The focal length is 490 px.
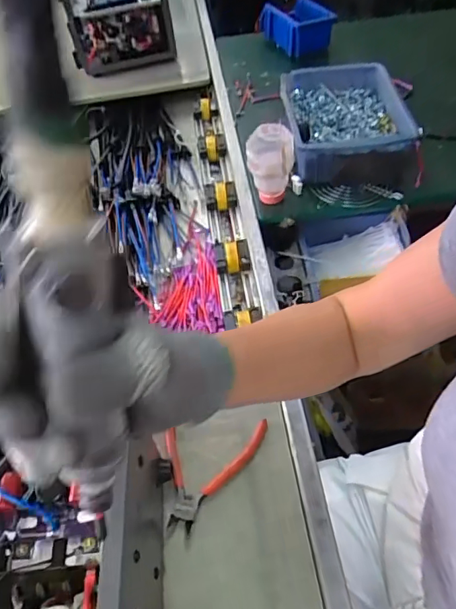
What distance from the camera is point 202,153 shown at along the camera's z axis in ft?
3.112

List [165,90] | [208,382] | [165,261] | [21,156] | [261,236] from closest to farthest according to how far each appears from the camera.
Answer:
[21,156] → [208,382] → [261,236] → [165,261] → [165,90]

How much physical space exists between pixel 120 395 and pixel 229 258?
0.550m

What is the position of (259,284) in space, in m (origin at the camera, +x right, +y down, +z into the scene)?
(0.043, -0.027, 0.671)

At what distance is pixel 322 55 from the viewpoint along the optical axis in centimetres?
108.7

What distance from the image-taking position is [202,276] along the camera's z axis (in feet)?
2.511

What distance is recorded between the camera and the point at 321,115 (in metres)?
0.836

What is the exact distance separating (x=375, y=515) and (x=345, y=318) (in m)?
0.296

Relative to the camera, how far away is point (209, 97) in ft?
3.458

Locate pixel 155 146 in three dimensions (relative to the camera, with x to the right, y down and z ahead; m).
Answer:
(-0.140, -0.305, 0.945)

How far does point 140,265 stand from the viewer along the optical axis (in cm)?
79.3

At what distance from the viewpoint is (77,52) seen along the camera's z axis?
1057 millimetres

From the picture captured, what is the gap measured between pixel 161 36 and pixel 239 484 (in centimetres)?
98.7

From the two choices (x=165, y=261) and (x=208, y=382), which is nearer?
(x=208, y=382)

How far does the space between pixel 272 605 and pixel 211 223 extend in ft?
1.883

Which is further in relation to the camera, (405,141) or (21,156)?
(405,141)

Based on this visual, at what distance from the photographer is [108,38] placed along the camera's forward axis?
3.430ft

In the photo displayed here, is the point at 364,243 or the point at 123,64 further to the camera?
the point at 123,64

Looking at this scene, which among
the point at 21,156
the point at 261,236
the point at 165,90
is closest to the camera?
the point at 21,156

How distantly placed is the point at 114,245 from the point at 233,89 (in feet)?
1.473

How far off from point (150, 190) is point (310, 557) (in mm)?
643

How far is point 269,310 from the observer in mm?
645

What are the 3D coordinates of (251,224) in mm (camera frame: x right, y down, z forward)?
(36, -121, 740)
